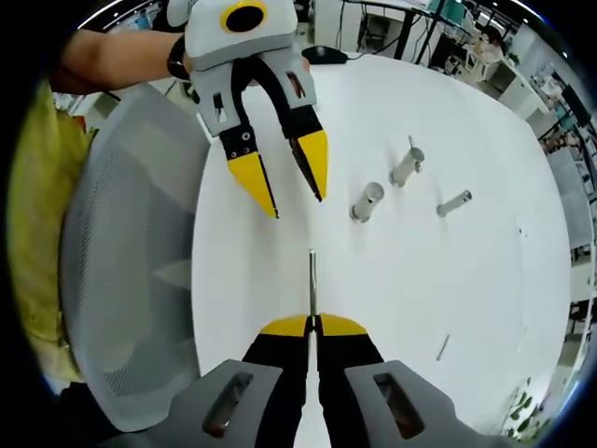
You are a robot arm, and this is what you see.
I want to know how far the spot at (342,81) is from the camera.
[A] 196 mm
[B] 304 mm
[B]

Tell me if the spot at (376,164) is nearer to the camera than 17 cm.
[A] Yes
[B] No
[B]

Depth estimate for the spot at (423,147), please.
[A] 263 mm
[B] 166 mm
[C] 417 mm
[A]

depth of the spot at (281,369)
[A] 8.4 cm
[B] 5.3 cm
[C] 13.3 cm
[B]

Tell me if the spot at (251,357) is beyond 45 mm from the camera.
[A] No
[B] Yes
[B]

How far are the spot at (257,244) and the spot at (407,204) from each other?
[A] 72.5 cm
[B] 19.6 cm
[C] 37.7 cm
[B]

